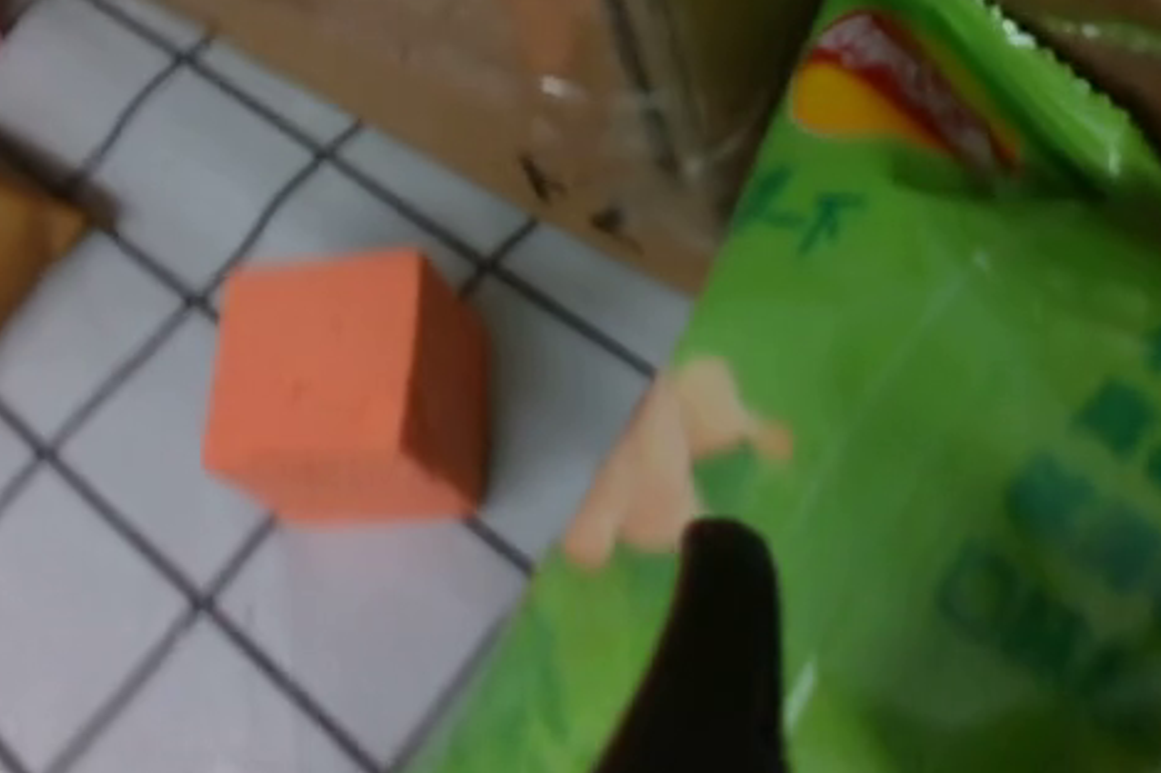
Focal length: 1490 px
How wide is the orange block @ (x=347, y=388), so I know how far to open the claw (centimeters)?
4.9 cm.

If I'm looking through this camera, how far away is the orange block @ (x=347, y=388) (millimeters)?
242 mm.

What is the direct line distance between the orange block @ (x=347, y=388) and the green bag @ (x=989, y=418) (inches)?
4.4 in.

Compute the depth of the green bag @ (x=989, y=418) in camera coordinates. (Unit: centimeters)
16.7 cm.

